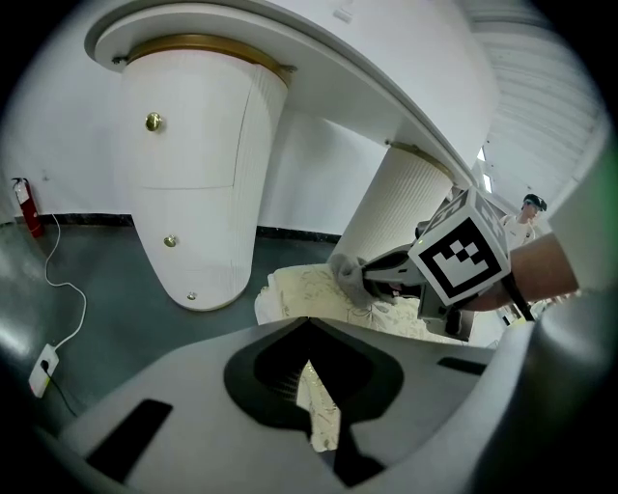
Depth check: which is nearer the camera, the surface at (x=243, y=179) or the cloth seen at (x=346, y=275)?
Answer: the cloth seen at (x=346, y=275)
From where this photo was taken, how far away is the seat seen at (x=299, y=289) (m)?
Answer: 0.20m
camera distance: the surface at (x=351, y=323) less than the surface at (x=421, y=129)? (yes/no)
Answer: yes
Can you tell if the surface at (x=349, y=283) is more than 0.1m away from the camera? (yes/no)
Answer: yes
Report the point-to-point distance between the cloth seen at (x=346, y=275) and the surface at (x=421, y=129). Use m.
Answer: 0.35m
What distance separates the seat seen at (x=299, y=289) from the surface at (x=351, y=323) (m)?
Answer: 0.08m
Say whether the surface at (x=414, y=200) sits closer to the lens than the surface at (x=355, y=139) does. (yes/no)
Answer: yes
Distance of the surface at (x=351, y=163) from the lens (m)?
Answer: 0.75m
